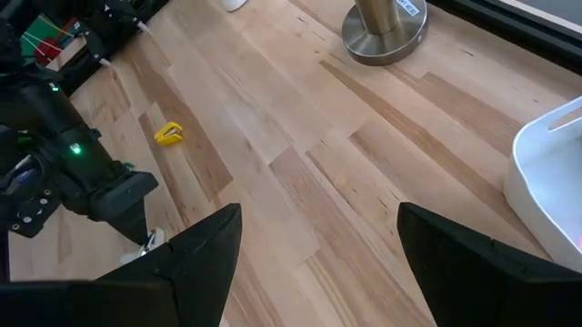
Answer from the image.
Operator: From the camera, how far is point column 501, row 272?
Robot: 6.0 cm.
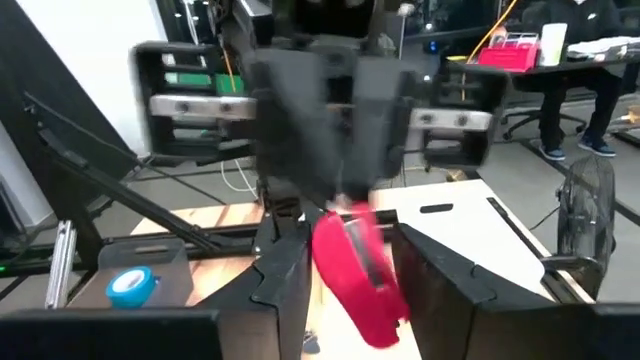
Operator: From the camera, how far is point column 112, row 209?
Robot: 253.7 cm.
